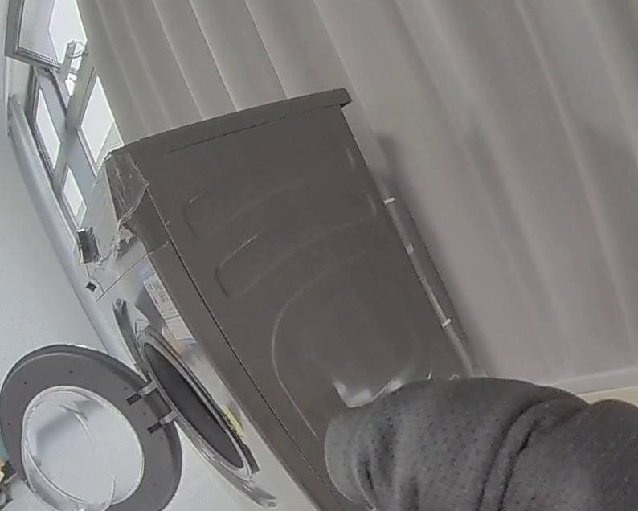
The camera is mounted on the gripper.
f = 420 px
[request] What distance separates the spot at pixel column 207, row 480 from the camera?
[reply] Approximately 144.0 cm
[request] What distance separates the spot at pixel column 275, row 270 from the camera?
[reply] Approximately 56.0 cm
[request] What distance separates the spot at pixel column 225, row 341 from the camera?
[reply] Approximately 50.1 cm
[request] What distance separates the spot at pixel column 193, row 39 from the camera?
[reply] Approximately 113.0 cm
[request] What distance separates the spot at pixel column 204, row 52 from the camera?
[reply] Approximately 111.5 cm
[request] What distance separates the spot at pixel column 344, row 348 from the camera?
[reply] Approximately 59.8 cm
